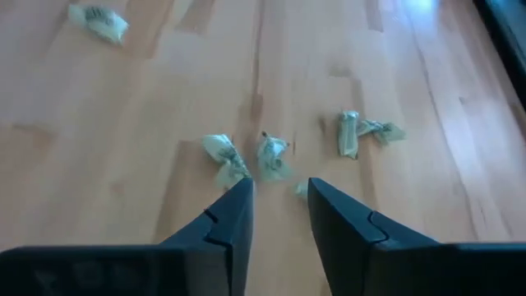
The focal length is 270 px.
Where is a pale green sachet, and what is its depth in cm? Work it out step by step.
Pixel: (274, 169)
Endpoints: (271, 136), (275, 180)
Size in pixels = √((275 − 271)² + (180 − 136)²) = 44 px
Physical size ≈ 3.7 cm
Depth = focal length × physical size ÷ size in pixels = 270 × 3.7 ÷ 44 = 22.7 cm
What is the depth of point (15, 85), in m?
0.212
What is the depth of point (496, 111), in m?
0.326
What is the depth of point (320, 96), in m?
0.276
